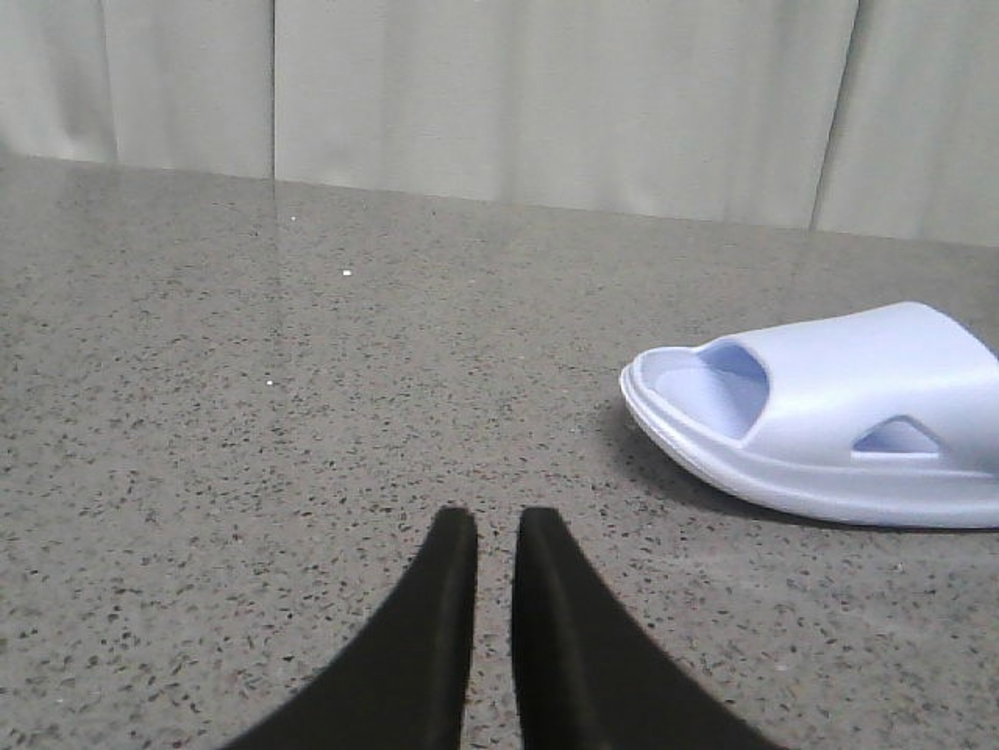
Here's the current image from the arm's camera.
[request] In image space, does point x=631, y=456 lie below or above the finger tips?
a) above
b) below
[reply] a
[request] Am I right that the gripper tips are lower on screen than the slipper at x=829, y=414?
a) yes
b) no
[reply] a
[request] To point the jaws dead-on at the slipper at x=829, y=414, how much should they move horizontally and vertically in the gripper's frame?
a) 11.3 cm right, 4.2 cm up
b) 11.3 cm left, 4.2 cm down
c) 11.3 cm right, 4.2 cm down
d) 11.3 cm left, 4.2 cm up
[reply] c
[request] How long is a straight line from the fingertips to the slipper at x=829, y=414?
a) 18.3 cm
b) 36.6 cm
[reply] a
